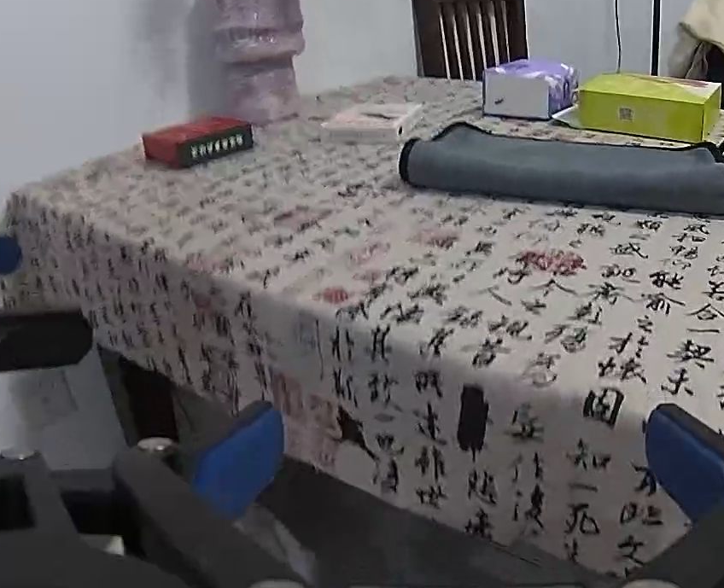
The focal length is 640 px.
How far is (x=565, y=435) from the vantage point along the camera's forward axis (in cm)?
29.0

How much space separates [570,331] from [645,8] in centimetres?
187.6

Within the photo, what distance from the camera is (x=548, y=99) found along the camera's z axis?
2.535 feet

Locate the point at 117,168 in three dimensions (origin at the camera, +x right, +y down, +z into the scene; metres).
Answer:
(-0.312, -0.151, 0.749)

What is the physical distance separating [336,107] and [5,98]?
0.502 meters

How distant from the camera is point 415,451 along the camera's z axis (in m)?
0.364

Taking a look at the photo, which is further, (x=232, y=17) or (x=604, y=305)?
(x=232, y=17)

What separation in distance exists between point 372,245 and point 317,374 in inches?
4.36

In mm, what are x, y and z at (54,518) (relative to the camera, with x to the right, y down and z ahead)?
(-41, 29, 73)

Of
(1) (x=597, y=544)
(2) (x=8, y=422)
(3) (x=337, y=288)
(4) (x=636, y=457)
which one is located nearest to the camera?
(4) (x=636, y=457)

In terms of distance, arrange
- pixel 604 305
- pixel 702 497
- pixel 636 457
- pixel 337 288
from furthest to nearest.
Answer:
pixel 337 288
pixel 604 305
pixel 636 457
pixel 702 497

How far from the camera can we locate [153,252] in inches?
19.55

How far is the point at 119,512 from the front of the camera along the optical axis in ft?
0.284

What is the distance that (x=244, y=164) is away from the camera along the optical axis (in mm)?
697

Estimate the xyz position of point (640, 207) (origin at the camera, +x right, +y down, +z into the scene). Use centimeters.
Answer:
(22.6, -7.0, 48.0)

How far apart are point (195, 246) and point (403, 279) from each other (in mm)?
182

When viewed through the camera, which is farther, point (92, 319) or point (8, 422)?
point (8, 422)

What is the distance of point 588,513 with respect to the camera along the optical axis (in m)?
0.299

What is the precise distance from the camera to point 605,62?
1.896 meters

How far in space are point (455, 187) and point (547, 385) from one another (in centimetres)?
28.9

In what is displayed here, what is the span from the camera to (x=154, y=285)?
510mm

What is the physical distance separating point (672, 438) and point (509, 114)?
766 mm

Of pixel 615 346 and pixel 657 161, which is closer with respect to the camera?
pixel 615 346
